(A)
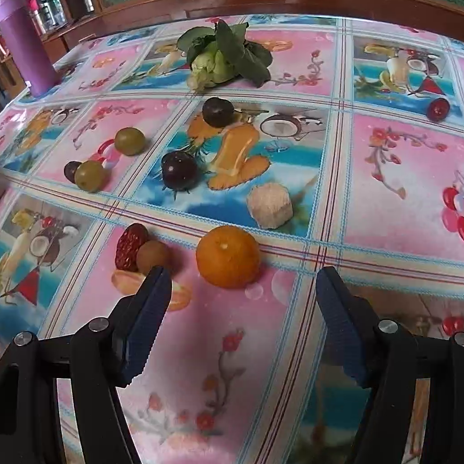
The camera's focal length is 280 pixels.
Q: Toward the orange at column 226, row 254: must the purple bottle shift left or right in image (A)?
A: right
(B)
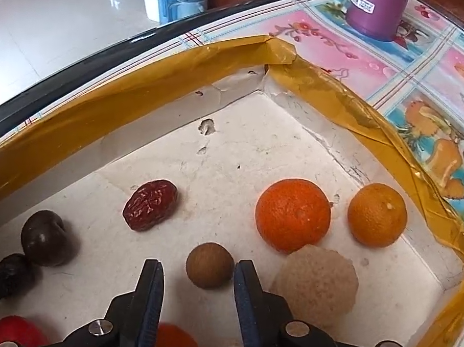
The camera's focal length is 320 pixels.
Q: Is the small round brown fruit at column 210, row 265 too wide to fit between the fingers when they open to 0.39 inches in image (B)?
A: Yes
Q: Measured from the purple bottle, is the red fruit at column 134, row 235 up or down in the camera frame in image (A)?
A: down
